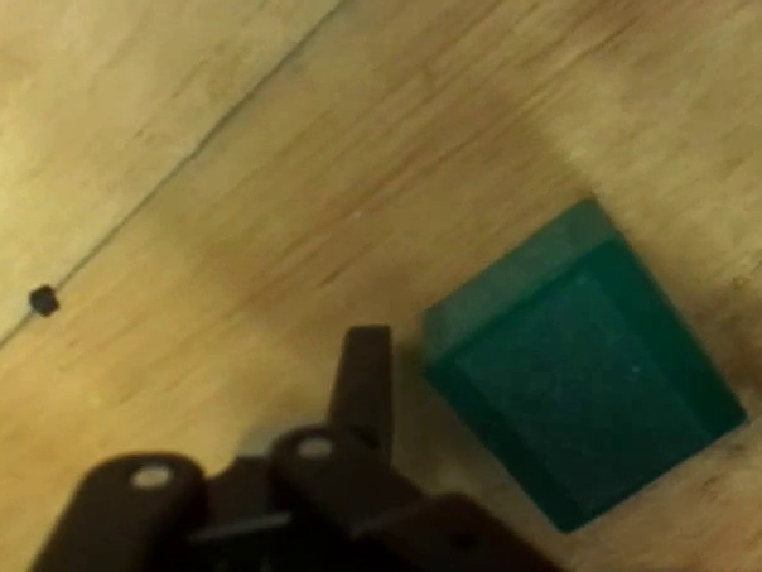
To grasp the green cube, the gripper must open about 4 centimeters.
The range from the camera to the green cube is 15 centimeters.
